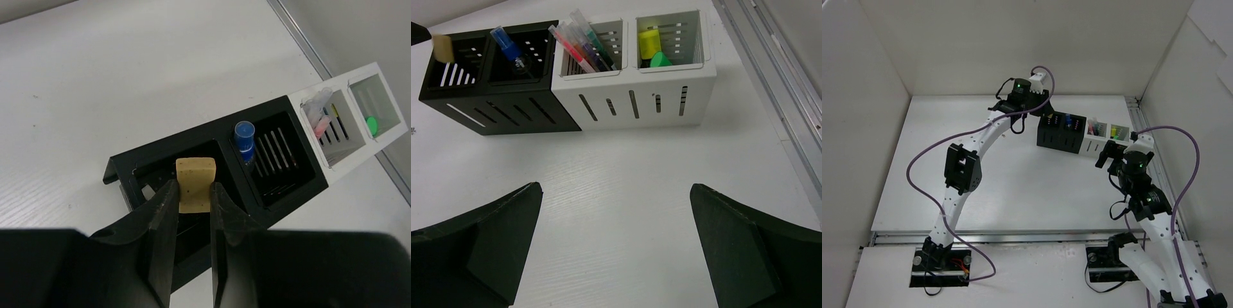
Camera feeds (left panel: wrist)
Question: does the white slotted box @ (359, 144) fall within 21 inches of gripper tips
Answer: yep

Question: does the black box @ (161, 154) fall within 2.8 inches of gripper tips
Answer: yep

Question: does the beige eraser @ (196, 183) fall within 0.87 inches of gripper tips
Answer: yep

